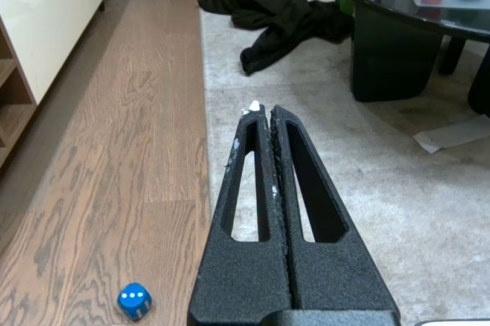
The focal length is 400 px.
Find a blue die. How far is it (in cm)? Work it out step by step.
Position in the image: (135, 300)
Edge pixels: (122, 288), (147, 313)
Apparent size = √((147 - 122)² + (313 - 288)²) = 35 px
True size ≈ 6.9 cm
Distance = focal length × true size / apparent size = 400 × 6.9 / 35 = 78.9 cm
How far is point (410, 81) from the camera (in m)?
1.214
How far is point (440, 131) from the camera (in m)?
1.134
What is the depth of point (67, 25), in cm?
132.2
